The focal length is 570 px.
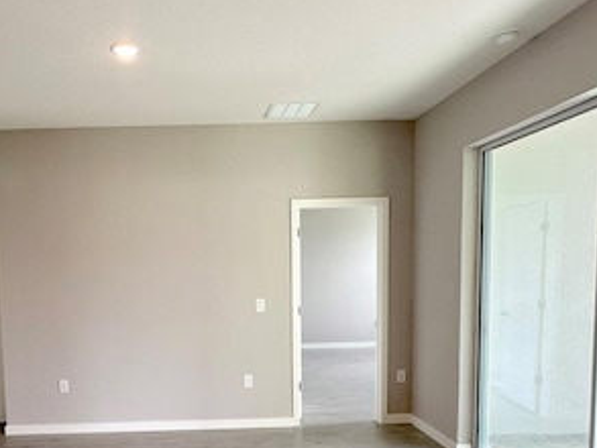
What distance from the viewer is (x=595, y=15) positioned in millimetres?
3302

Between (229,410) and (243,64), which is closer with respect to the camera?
(243,64)

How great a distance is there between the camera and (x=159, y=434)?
4.80 meters

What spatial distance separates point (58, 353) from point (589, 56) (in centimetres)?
435

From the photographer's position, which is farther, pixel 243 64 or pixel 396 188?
pixel 396 188

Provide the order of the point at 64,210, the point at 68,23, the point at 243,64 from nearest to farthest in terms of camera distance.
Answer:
the point at 68,23
the point at 243,64
the point at 64,210

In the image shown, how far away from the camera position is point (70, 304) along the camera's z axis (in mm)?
4870

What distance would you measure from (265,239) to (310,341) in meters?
5.51

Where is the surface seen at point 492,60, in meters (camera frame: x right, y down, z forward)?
(1.17, -0.99, 4.18)

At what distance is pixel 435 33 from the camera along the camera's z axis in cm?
358

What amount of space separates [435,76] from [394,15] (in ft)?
4.00

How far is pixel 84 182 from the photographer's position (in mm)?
4997

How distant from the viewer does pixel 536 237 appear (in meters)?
4.12

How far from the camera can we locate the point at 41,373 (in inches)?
188

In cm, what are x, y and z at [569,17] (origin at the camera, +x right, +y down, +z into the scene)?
(134, -102, 351)

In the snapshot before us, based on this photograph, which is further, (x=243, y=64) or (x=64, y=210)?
(x=64, y=210)

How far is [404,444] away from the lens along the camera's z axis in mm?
4750

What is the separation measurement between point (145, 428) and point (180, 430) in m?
0.33

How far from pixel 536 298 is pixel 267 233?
227 centimetres

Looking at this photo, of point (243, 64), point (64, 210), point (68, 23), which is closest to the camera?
point (68, 23)

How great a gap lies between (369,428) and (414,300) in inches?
49.6

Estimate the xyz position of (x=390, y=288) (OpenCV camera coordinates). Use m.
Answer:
(0.81, 0.64, 5.58)

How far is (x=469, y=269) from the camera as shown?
4623 mm
